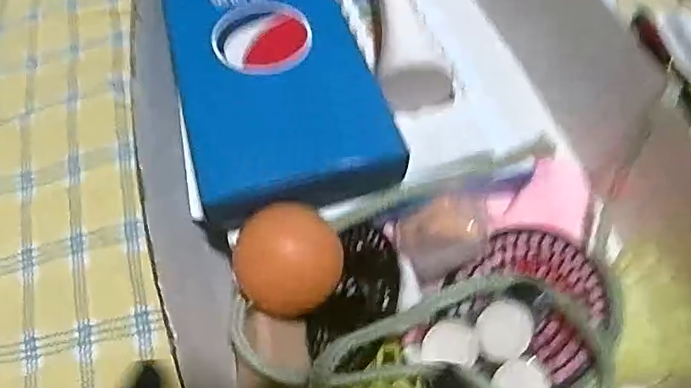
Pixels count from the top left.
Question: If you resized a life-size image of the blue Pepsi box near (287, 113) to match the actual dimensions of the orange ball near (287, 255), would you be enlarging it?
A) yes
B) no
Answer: B) no

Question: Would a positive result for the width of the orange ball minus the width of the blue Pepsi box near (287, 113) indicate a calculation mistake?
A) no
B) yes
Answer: B) yes

